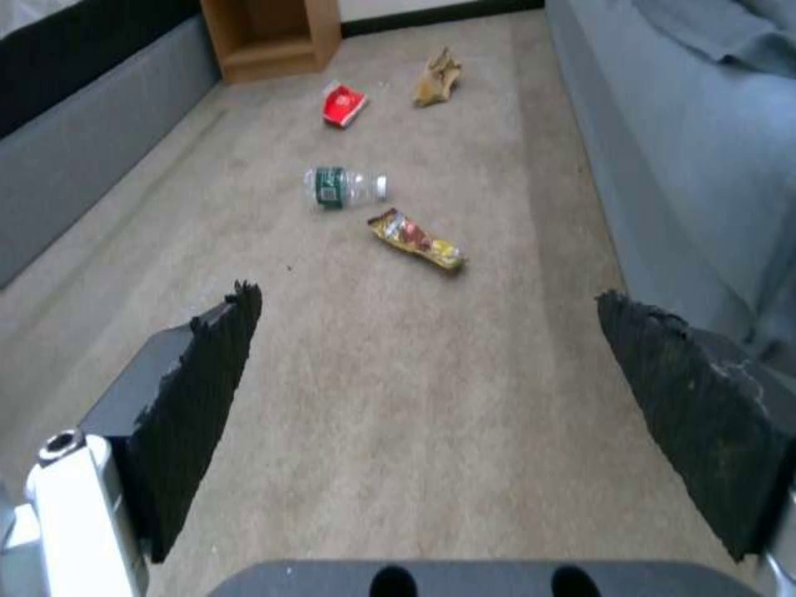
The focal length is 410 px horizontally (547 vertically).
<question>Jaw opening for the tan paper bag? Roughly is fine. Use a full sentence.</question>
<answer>The width of the tan paper bag is 9 cm.</answer>
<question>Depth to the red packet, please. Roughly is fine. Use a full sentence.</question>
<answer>Along the camera's viewing axis, the red packet is 114 cm out.</answer>
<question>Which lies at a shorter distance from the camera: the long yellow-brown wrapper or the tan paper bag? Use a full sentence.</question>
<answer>Between the tan paper bag and the long yellow-brown wrapper, the nearer to the camera turns out to be the long yellow-brown wrapper.</answer>
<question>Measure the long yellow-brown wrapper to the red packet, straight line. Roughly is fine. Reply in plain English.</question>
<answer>Straight-line distance, the long yellow-brown wrapper to the red packet: 56 cm.</answer>
